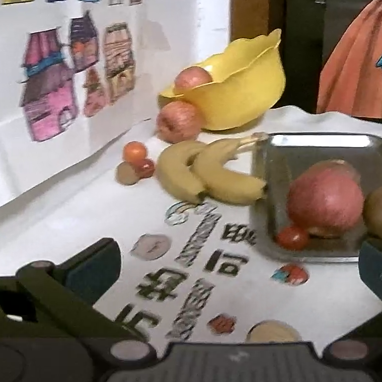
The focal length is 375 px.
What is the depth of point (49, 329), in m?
0.063
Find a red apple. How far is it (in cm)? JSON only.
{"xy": [326, 206], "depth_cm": 31.6}
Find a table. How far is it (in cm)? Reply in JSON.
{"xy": [341, 305], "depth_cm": 26.1}
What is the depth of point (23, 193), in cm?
32.9
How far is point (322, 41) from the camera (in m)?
0.940
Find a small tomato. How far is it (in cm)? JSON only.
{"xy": [291, 238], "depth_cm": 32.1}
